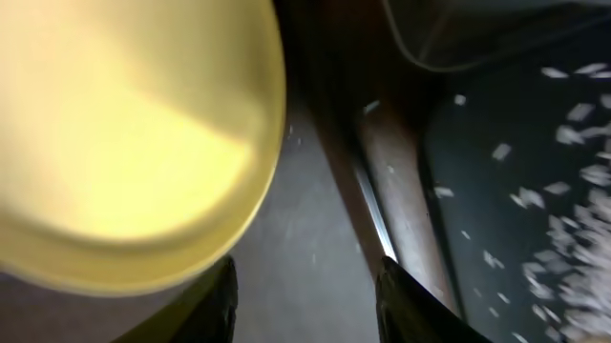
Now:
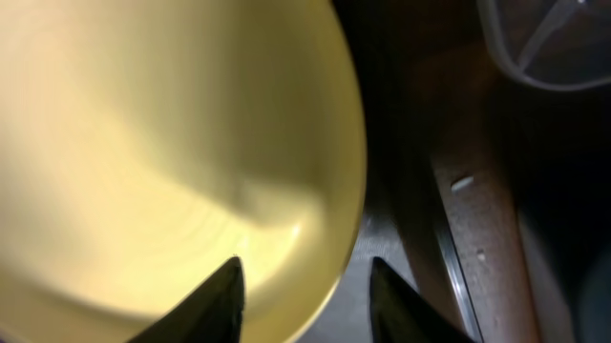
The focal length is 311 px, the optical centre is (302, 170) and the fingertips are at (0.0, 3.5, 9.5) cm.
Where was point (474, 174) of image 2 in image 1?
[381, 98]
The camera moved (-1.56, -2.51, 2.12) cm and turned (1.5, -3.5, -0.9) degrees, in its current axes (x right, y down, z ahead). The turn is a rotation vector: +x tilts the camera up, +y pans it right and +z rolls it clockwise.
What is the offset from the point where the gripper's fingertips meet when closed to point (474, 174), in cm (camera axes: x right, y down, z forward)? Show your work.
Match in image 1: (381, 98)
Lens distortion: small
Corrected for the turn = (381, 98) rotated by (-1.5, 3.5, 0.9) degrees = (402, 107)
Disparity in x = 402 - 474 = -72 px
Pixels from centre = 402 - 302 = 100 px
Depth = (focal length * move right - pixels from centre * move ahead) / disparity = (311 * (-1.56) - 100 * 2.12) / (-72) = (-485.16 - 212) / (-72) = -697.16 / (-72) = 9.7 cm
Right of the camera = (x - centre x) * depth / focal length = (474 - 302) * 9.7 / 311 = 5.4 cm
Down from the camera = (y - centre y) * depth / focal length = (174 - 170) * 9.7 / 311 = 0.1 cm
Offset = (right, down, depth) - fingertips = (5.4, 0.1, 9.7) - (0.0, 3.5, 9.5) = (5.4, -3.4, 0.2) cm
Would closing now pinch that exact spot? no
